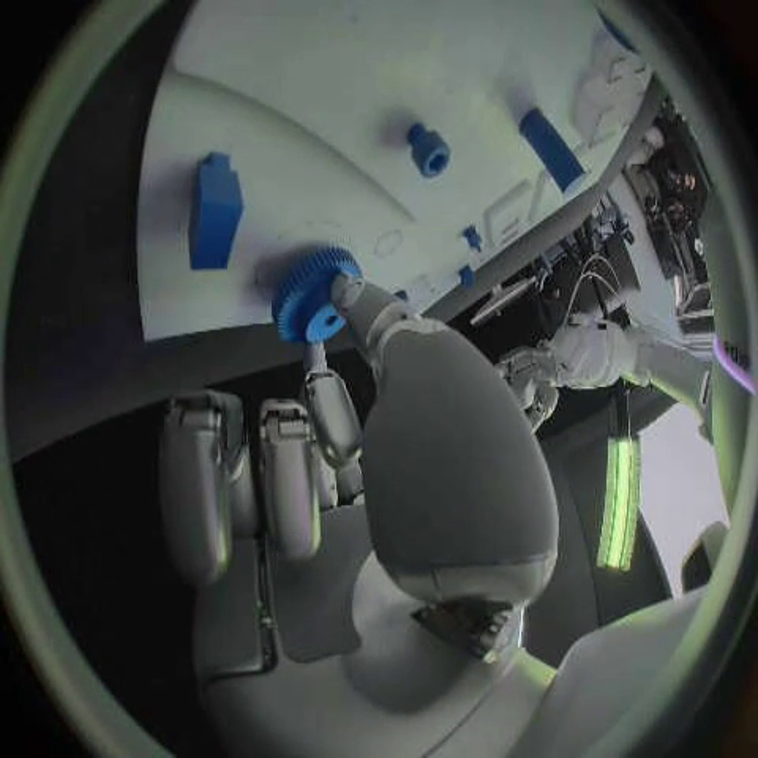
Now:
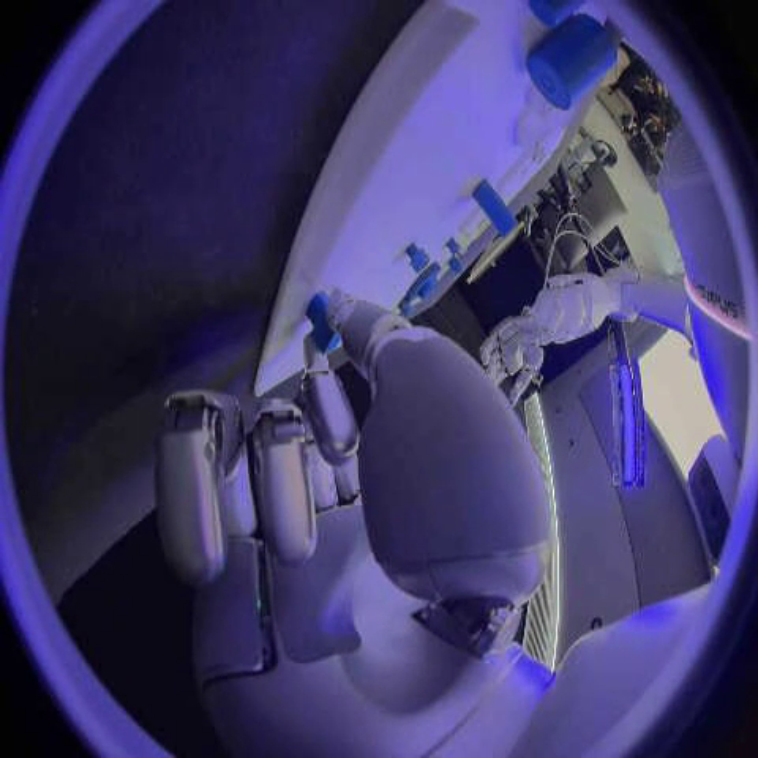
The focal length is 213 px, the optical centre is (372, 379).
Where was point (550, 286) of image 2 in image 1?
[573, 323]
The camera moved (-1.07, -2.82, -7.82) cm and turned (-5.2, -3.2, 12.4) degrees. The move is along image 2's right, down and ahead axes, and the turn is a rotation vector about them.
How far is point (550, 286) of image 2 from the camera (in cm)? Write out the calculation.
Same point in image 1: (573, 323)
Lens distortion: too large to triangulate
Depth ≈ 32.2 cm
